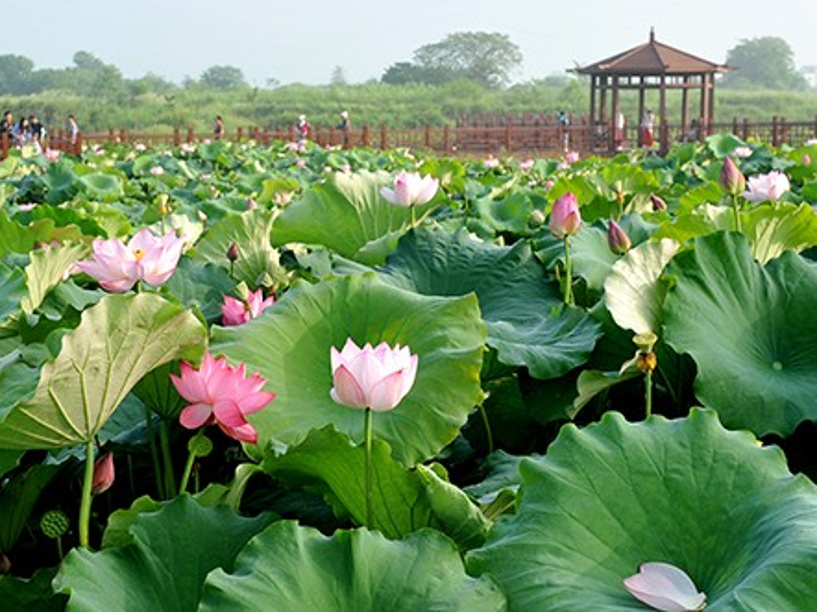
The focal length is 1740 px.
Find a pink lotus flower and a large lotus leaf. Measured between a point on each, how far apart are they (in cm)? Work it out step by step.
Pink lotus flower: pixel (132, 261), depth ≈ 333.9 cm
Large lotus leaf: pixel (65, 383), depth ≈ 314.3 cm
Gap in the image plane ≈ 24.3 cm
Depth gap = 333.9 - 314.3 = 19.6 cm
Total distance = √(gap in the image plane² + depth gap²) = √(24.3² + 19.6²) = 31.2 cm
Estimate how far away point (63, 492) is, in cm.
323.9
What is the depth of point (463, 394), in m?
3.215
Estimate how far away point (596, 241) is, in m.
3.586
